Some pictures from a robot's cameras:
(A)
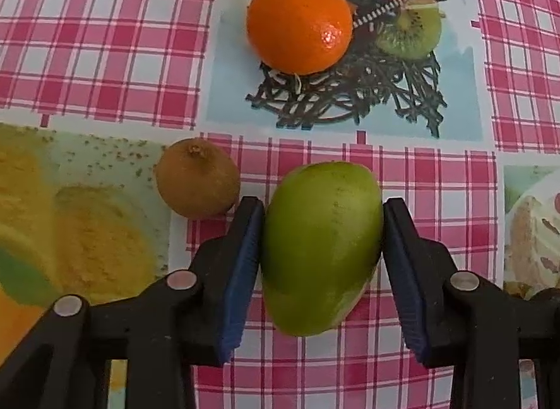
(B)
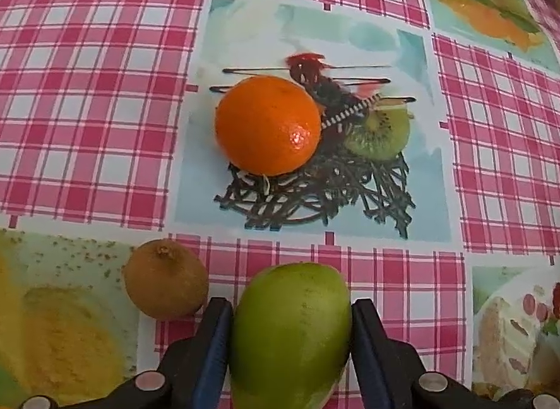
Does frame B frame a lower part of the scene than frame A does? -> no
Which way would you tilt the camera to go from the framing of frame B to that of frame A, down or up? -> down
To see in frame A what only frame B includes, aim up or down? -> up
